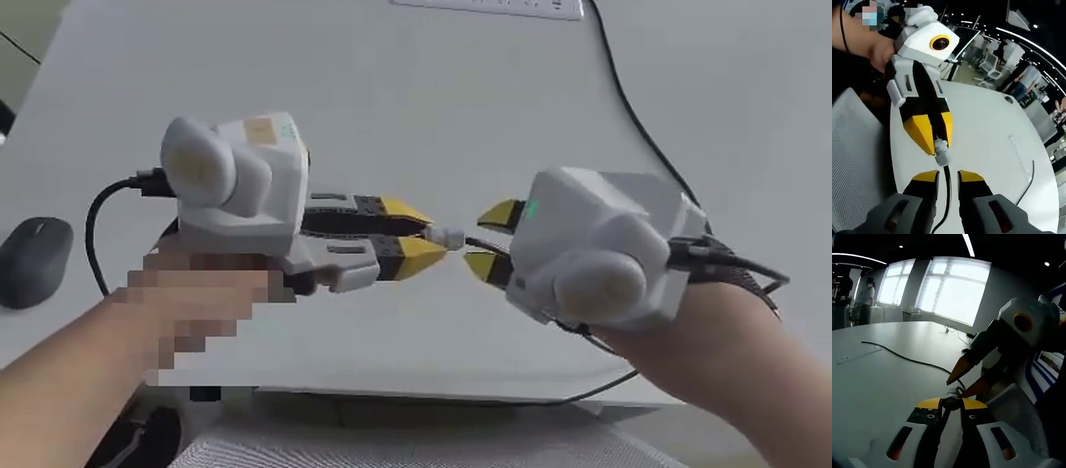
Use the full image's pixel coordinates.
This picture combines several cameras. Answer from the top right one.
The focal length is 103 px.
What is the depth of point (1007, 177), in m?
0.334
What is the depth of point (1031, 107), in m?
0.818
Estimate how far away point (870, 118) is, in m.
0.287
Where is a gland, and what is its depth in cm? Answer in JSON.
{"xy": [941, 151], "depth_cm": 11.3}
